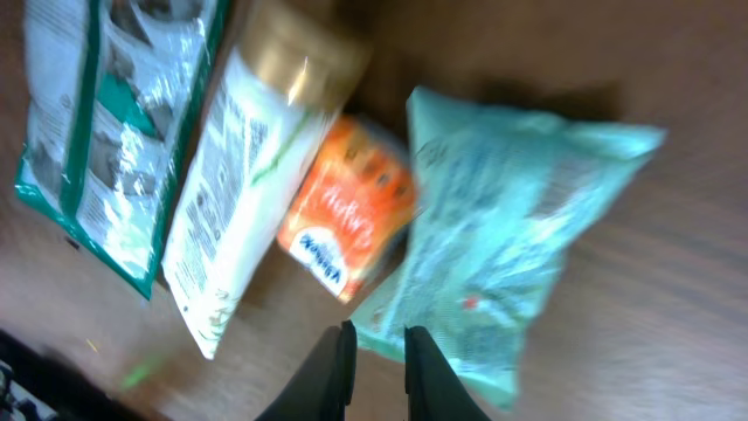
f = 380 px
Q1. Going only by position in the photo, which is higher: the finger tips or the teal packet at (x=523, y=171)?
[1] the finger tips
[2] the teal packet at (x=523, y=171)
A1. 2

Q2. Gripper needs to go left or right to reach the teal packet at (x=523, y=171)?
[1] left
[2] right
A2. 2

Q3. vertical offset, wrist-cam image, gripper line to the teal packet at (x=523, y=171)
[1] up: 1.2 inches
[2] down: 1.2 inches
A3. 1

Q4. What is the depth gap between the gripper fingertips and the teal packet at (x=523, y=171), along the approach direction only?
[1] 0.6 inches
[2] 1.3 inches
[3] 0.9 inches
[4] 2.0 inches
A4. 4

